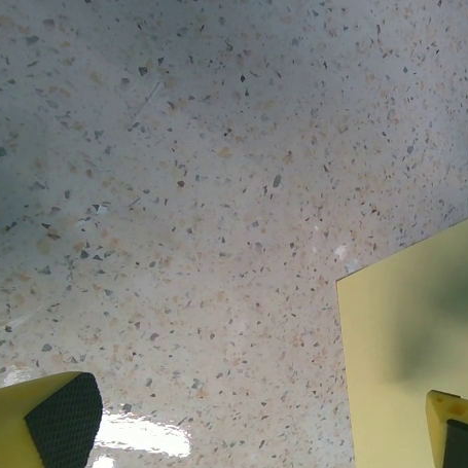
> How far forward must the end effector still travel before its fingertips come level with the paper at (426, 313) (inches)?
5 in
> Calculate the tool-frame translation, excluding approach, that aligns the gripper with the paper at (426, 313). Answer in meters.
0.09 m to the right and 0.08 m down
